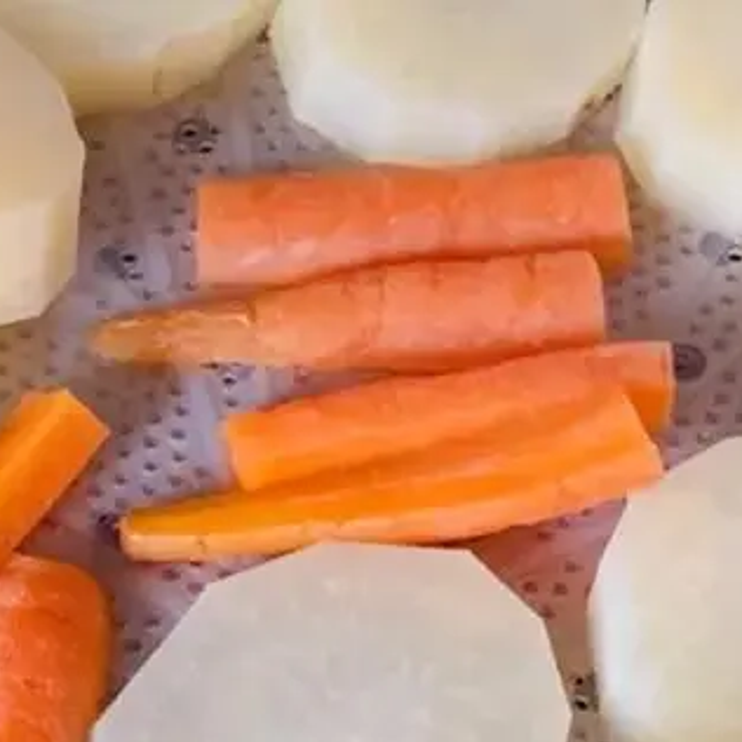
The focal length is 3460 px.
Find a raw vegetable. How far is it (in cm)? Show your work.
Pixel: (416, 489)
Edge pixels: (125, 545), (656, 452)
Size in the image = √((656 - 125)² + (545 - 452)²) = 539 px
Real size ≈ 7.6 cm
Distance from the camera = focal length × real size / size in the image = 3460 × 7.6 / 539 = 48.8 cm
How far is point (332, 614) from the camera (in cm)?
48.0
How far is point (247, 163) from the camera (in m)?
0.534
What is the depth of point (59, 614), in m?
0.482
